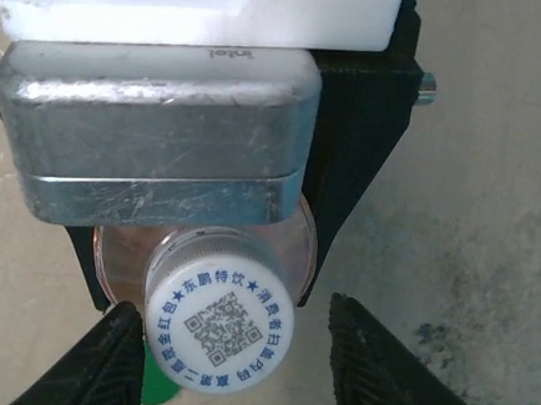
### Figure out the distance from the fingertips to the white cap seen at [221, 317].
0.6 cm

